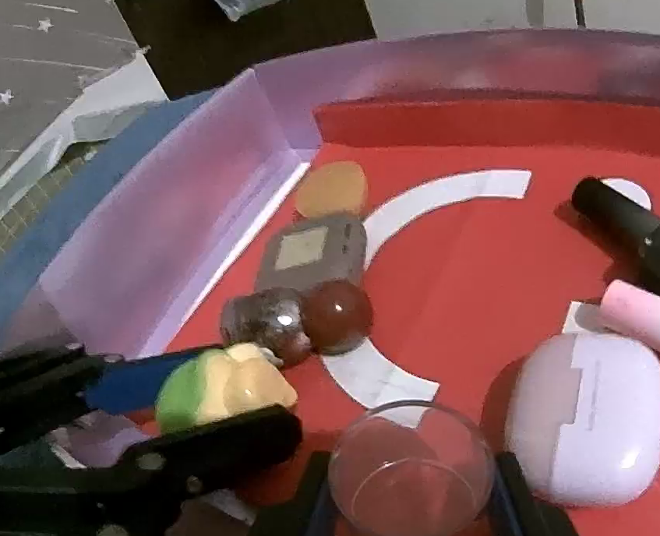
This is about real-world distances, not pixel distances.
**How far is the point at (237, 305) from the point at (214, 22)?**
approximately 102.7 cm

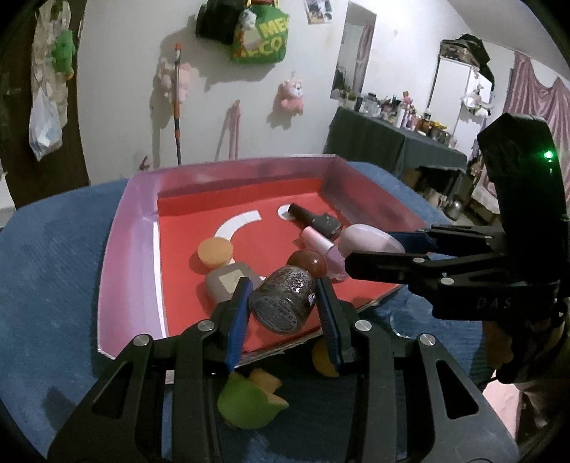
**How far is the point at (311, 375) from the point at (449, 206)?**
approximately 258.6 cm

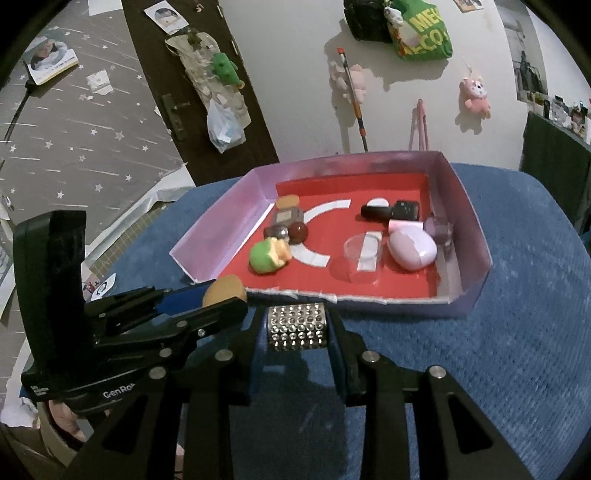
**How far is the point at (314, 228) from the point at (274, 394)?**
approximately 21.9 cm

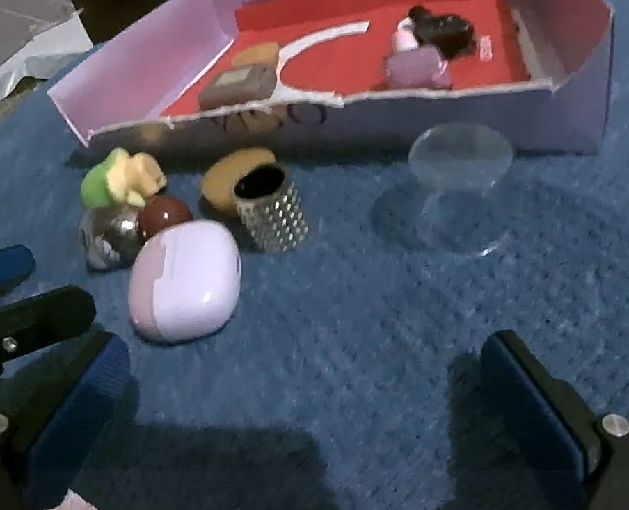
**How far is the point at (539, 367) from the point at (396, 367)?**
approximately 5.1 cm

